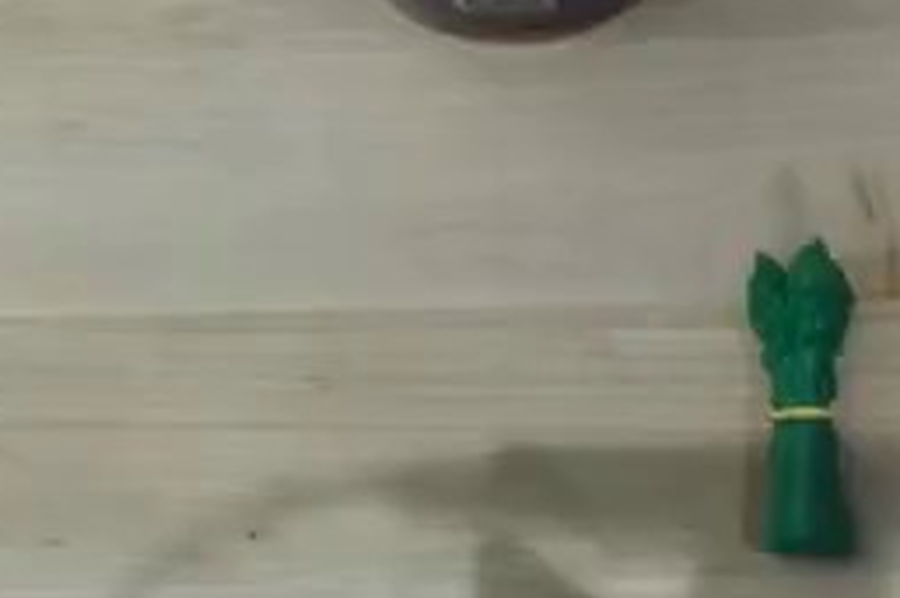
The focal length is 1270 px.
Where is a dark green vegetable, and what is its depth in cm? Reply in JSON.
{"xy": [796, 400], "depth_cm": 39.6}
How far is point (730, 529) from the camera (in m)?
0.42
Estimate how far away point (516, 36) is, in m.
0.43
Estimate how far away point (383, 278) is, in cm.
42.8
